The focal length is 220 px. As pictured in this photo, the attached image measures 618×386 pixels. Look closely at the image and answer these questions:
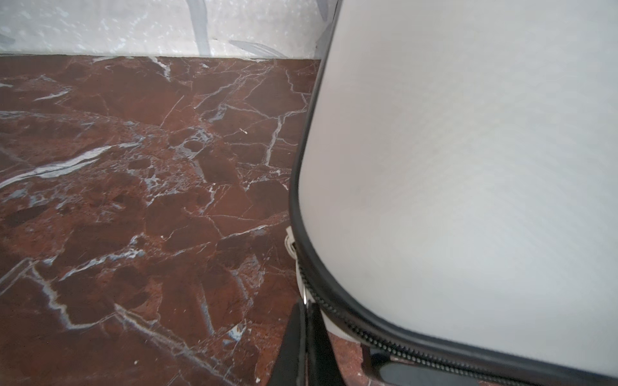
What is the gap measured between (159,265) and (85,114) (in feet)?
0.67

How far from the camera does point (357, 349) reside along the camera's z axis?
17.0 cm

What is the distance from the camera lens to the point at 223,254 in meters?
0.19

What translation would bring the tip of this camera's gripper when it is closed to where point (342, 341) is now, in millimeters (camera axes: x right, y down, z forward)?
(28, 60, 78)

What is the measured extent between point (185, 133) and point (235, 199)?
10.8 cm

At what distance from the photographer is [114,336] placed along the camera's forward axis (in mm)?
153

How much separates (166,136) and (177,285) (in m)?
0.16

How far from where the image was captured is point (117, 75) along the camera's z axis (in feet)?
0.95

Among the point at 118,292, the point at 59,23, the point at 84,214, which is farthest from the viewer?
the point at 59,23

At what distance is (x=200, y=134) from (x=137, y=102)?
0.09 m

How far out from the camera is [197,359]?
154 mm

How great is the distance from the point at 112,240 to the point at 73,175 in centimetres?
8.4

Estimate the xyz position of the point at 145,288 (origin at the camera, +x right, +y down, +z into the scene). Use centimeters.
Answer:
(-12.9, 7.1, 17.1)

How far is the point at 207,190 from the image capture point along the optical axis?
8.78 inches

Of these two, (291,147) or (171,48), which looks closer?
(291,147)

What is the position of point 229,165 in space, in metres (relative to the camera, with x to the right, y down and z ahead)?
(-0.089, -0.028, 0.243)

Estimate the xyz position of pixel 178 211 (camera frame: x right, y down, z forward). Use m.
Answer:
(-0.123, 0.018, 0.207)

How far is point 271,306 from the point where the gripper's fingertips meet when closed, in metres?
0.10

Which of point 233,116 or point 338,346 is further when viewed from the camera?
point 233,116

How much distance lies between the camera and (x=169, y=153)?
0.24 meters

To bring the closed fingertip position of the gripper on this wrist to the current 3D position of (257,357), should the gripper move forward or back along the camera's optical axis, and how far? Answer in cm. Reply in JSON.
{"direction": "forward", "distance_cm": 6.5}

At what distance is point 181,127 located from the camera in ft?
0.85

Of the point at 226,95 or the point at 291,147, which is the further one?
the point at 226,95

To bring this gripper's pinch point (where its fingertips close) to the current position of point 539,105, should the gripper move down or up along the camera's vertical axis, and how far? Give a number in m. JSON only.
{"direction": "up", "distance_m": 0.068}

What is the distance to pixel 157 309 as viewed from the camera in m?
0.17

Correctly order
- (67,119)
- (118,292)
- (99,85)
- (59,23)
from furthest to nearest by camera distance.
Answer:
1. (59,23)
2. (99,85)
3. (67,119)
4. (118,292)

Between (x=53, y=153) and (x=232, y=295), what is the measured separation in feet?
0.76
